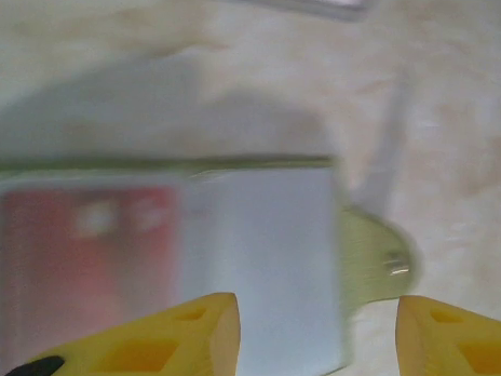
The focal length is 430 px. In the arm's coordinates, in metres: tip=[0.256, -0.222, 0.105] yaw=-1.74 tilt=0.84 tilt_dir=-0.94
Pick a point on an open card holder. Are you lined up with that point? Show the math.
Open card holder: pixel (279, 274)
Going straight down, the gripper lands at: (181, 268)
Error right in the image ~ 0.044 m
Error up in the image ~ -0.006 m
Image right, in the arm's axes = (cos(yaw), sin(yaw)) = (cos(-1.74), sin(-1.74)) = (-0.168, -0.986)
Image up, in the arm's axes = (-sin(yaw), cos(yaw)) = (0.986, -0.168)
Move = error right * image right + error up * image up = 0.044 * (-0.168, -0.986) + (-0.006) * (0.986, -0.168) = (-0.013, -0.042) m
Goal = tip + move = (0.256, -0.222) + (-0.013, -0.042) = (0.243, -0.264) m
Distance to move = sqrt((-0.013)**2 + (-0.042)**2) = 0.044 m
Lined up (within 0.02 m)? 0.044 >= 0.02, so no
